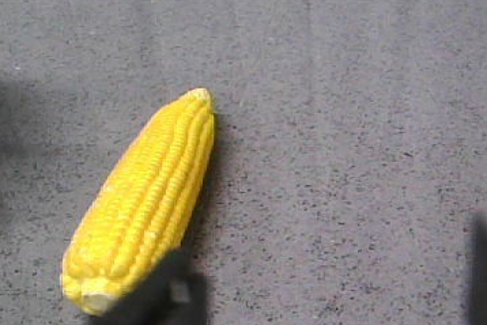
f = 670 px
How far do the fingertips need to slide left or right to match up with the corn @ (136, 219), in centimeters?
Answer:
Close to 9.5 cm left.
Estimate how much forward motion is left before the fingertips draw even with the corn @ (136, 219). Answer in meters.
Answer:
Approx. 0.191 m.
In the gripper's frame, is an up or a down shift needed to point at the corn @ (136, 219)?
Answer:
Go down.
